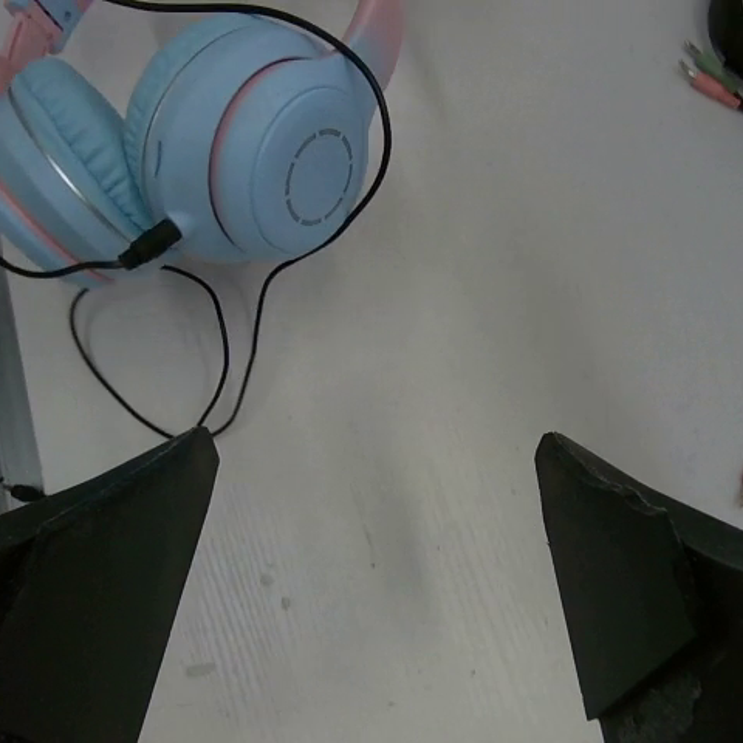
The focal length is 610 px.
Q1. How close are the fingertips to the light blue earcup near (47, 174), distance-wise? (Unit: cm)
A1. 14.6 cm

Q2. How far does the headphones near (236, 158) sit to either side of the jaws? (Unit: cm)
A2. 4.6 cm to the left

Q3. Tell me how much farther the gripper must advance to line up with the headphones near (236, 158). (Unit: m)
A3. 0.094 m

